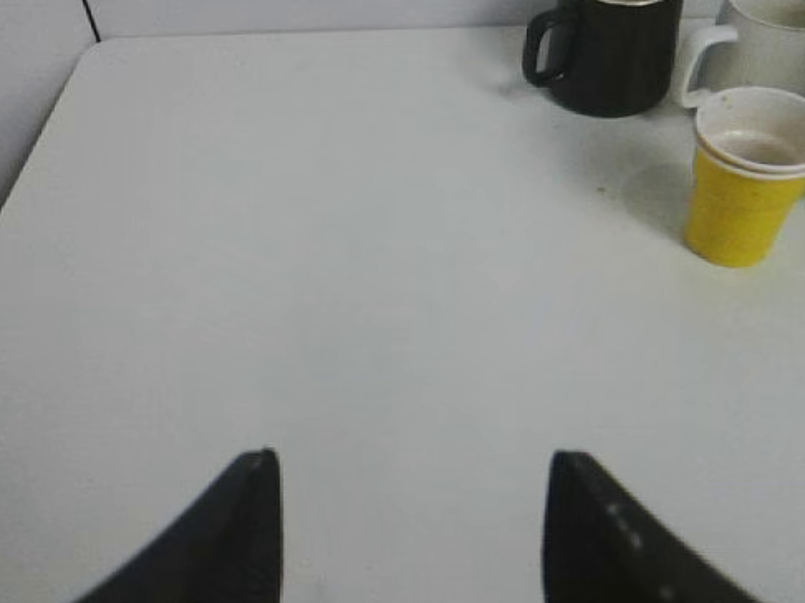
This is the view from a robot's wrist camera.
**Question:** How deep is the cup @ (752, 174) relative to the fingertips, in the gripper's pointing direction in inches? Number only.
**Answer:** 12.7

